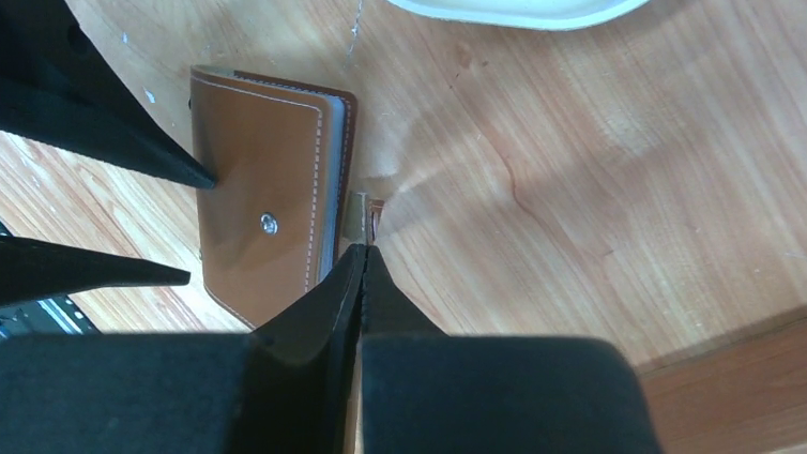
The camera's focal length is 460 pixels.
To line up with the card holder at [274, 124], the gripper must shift left.
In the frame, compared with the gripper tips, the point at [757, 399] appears lower.
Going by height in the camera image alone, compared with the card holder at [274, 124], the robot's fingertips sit lower.
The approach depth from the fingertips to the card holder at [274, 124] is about 4.4 centimeters.
